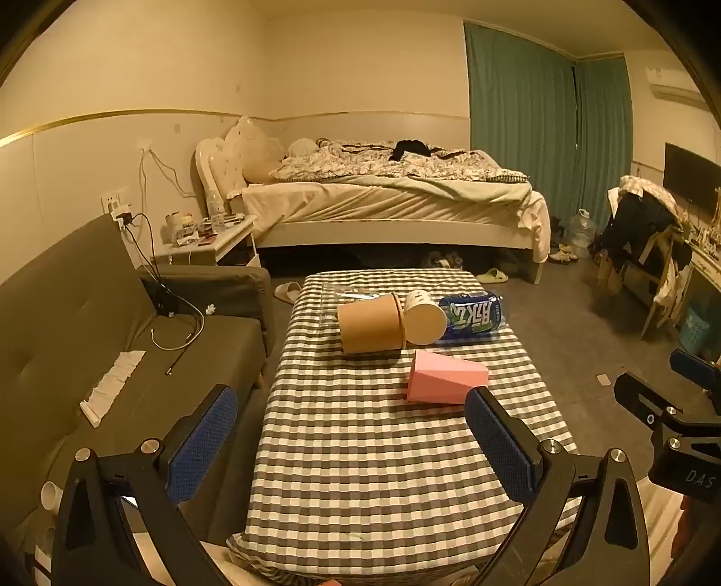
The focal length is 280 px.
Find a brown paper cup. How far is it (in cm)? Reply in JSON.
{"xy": [371, 326], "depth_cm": 37.4}
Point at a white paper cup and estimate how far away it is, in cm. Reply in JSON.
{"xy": [426, 322], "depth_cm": 40.9}
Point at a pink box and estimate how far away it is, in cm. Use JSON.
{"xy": [439, 379], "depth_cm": 30.2}
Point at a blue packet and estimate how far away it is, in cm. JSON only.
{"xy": [474, 316], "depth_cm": 40.3}
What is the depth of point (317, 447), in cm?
28.7
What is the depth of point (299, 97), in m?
2.248
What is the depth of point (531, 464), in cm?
5.8
